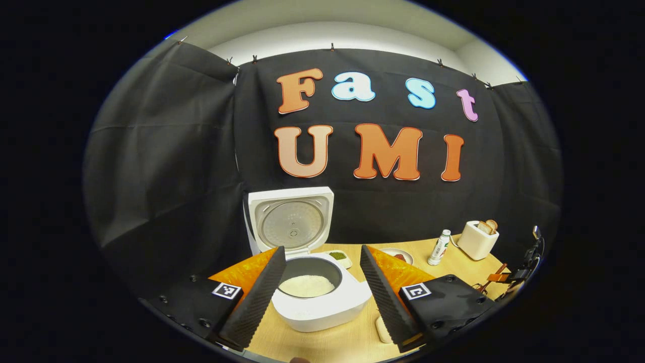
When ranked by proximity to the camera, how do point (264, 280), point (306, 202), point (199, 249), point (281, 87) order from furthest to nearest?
1. point (281, 87)
2. point (199, 249)
3. point (306, 202)
4. point (264, 280)

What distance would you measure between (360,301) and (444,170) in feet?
2.57

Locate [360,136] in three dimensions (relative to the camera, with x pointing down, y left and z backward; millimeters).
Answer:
(-240, -179, -721)

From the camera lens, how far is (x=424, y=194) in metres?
0.72

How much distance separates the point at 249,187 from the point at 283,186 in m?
0.26

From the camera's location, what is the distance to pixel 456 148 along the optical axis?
2.064ft

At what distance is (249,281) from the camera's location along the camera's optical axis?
0.08 meters

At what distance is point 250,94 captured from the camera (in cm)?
81.2

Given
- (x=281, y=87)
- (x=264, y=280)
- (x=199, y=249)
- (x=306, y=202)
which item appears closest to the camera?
(x=264, y=280)

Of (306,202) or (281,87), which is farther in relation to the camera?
(281,87)

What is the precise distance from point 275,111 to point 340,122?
37.5 centimetres

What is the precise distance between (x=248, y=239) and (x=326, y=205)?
2.756 feet

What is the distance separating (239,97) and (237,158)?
0.46m

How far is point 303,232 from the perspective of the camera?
494 mm

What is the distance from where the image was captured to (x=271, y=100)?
787mm

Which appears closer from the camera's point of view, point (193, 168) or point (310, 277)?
point (310, 277)

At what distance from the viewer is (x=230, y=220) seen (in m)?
0.80

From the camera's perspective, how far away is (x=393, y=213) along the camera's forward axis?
76.6 centimetres

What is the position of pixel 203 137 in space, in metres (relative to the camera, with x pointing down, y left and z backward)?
(-0.244, 0.586, -0.607)

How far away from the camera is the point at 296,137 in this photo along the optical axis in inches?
31.29

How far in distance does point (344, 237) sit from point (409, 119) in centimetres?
78.2

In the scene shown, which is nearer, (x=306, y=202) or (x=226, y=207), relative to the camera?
(x=306, y=202)

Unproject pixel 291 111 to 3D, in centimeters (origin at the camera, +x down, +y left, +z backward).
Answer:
(-42.6, 17.2, -78.6)
